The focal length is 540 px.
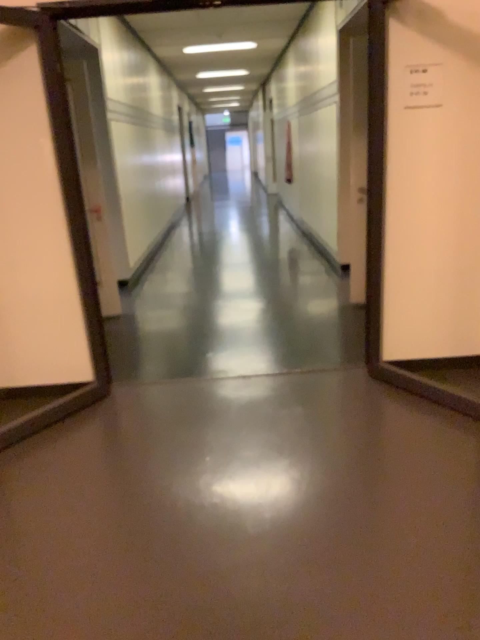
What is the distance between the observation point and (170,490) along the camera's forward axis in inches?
95.0

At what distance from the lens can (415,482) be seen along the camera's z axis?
2344mm

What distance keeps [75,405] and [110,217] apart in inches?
89.4

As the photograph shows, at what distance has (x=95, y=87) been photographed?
455cm

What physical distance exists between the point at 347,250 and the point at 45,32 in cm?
285

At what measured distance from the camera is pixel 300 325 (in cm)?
436

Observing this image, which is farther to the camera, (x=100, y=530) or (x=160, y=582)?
(x=100, y=530)

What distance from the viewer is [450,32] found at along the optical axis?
9.29 feet

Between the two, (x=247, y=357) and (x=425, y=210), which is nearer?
(x=425, y=210)

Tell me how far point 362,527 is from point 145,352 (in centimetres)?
232

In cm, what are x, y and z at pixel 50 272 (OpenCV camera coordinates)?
(-112, -24, 319)

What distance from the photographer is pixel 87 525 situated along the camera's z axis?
2.22 m

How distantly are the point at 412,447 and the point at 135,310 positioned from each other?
3064 millimetres

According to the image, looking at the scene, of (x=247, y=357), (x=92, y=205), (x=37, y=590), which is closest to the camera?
(x=37, y=590)

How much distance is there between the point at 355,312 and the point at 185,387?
1.79 m

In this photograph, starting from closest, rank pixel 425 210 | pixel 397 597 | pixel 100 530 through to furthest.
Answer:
1. pixel 397 597
2. pixel 100 530
3. pixel 425 210

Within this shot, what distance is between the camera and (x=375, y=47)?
9.22ft

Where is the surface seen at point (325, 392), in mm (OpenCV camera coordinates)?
(519, 479, 3250)

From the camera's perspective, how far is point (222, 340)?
13.6 ft

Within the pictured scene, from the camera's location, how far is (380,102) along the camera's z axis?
294cm

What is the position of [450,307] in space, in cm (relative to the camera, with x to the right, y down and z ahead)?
(129, -3, 330)

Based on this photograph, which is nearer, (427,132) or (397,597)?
(397,597)

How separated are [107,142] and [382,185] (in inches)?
113
